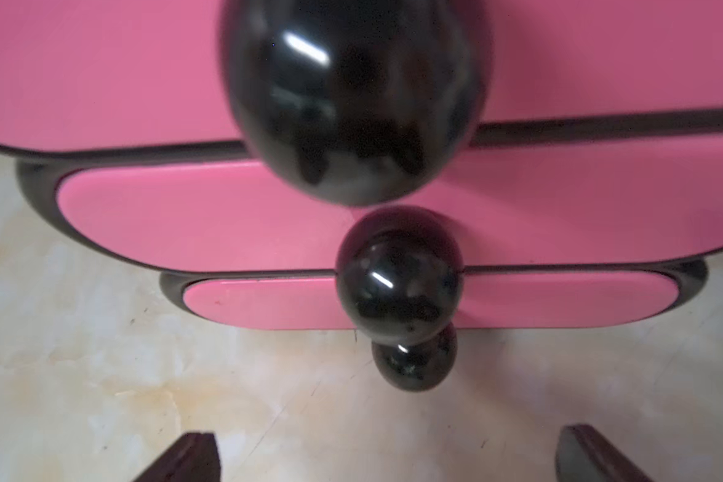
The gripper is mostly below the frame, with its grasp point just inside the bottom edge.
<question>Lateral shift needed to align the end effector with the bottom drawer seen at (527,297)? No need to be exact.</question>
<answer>48 mm right</answer>
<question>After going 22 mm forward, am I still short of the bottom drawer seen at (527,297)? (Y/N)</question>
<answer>Y</answer>
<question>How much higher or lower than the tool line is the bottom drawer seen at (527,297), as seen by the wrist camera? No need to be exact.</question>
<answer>7 mm up</answer>
